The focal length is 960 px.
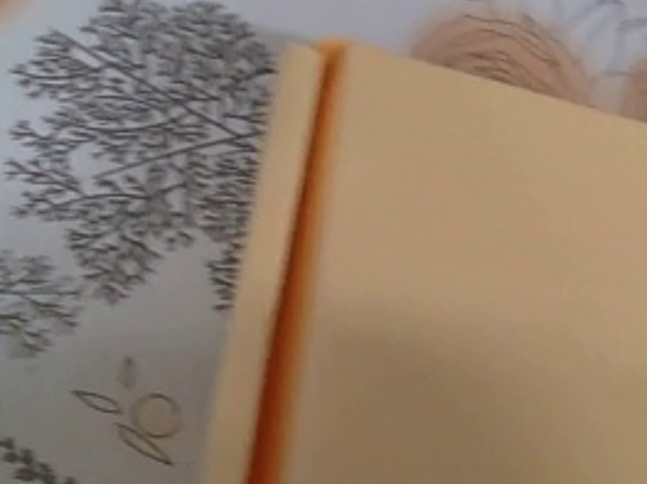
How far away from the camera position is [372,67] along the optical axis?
0.141 metres

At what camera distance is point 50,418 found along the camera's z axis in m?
0.152

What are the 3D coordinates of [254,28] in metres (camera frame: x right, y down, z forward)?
(-0.013, -0.040, 0.186)

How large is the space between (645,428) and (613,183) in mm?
37

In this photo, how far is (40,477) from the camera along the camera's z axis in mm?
149

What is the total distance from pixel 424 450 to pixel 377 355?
0.045 feet

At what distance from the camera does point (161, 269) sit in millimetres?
165

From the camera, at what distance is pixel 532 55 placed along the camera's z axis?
19.9 centimetres

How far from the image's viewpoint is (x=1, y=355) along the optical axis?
15.4cm

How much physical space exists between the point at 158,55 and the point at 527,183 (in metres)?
0.076

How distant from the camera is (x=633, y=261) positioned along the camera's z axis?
5.38 inches

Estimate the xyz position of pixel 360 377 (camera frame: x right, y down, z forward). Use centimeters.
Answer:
(0.5, 1.7, 12.2)

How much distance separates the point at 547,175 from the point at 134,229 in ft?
0.232

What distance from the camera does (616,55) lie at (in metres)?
0.205

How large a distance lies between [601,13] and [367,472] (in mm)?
130

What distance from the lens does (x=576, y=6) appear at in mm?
206

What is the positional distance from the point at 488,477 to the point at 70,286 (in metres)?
0.079

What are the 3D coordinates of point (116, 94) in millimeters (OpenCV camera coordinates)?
(-37, -26, 175)
